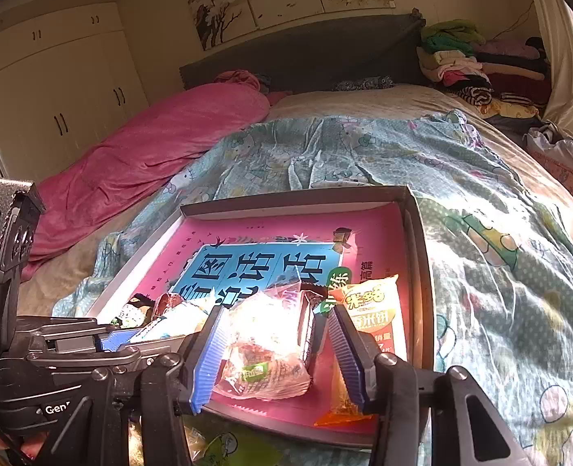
the depth at the blue-green patterned bedspread at x=487, y=287? Use millimetres. That's 139 mm.
How far does pixel x=413, y=352 lie from the point of view of this shot? Use millimetres. The depth is 120 mm.
Find the depth of the orange rice-cracker packet at x=373, y=308. Use millimetres. Estimated at 134 mm.
How far do you reckon the blue-green patterned bedspread at x=487, y=287 is from pixel x=413, y=352? Use millimetres. I'd say 84 mm.
Let me check the distance from the pink blanket at x=141, y=157 to the tray at x=418, y=267. Use millimetres. About 707 mm.
Can you tell how far the pink blanket at x=141, y=157 is from the camera? Use millimetres. Around 598 mm.
